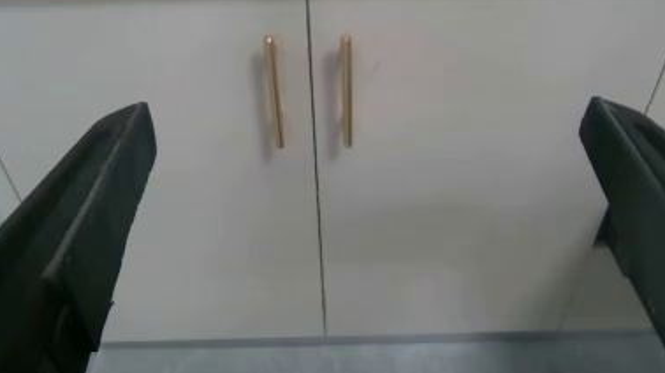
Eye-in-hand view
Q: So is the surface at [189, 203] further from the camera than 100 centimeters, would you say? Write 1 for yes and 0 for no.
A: 0
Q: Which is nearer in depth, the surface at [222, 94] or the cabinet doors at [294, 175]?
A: That would be the surface at [222, 94].
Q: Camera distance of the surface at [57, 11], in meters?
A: It's roughly 0.531 meters from the lens.
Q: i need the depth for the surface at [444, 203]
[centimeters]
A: Approximately 74.8 centimeters.
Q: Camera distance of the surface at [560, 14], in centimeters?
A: Around 55.5 centimeters.
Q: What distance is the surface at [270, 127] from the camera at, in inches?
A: Around 25.4 inches.
